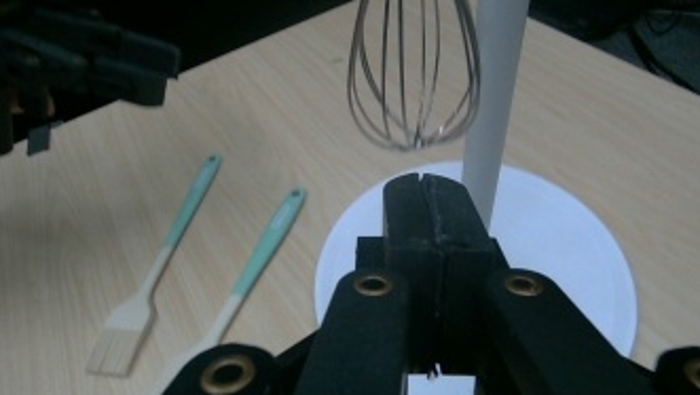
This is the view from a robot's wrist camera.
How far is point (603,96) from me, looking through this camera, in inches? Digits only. 16.5
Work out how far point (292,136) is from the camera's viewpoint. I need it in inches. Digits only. 17.5
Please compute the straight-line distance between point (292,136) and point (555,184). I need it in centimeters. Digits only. 24.1
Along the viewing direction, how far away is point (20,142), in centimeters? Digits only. 50.3
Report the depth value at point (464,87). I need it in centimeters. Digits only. 45.9
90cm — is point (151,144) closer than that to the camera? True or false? true
